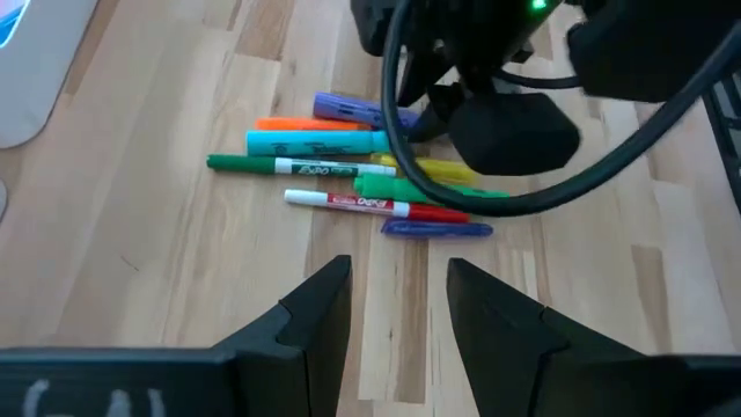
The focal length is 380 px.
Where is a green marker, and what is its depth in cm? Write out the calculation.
Position in the image: (222, 162)
Opposite edges: (207, 162), (395, 171)
Apparent size = sqrt((395 - 207)^2 + (171 - 162)^2) = 188 px
True size: about 13.5 cm
Depth = focal length * true size / apparent size = 380 * 13.5 / 188 = 27.3 cm
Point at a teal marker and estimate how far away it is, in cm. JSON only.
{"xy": [269, 143], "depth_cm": 27.0}
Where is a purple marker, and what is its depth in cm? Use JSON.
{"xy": [338, 108], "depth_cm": 29.1}
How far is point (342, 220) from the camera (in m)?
0.273
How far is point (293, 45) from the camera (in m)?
0.320
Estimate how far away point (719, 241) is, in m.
0.340
